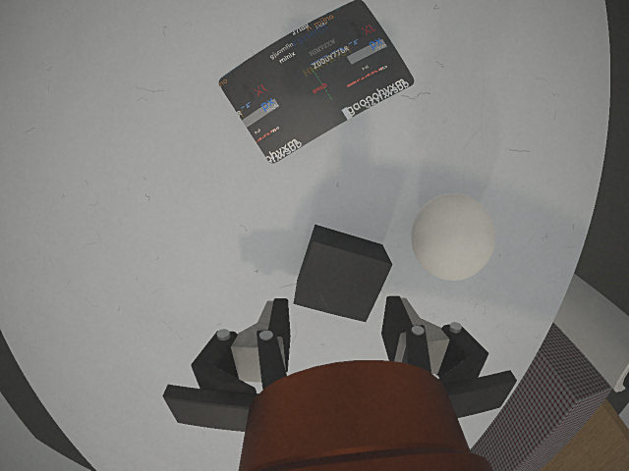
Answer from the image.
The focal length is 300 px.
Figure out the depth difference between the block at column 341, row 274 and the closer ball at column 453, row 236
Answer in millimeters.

Approximately 23 mm

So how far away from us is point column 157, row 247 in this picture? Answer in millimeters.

Approximately 165 mm

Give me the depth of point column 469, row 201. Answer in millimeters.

Approximately 121 mm

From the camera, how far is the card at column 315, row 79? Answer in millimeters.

Approximately 131 mm

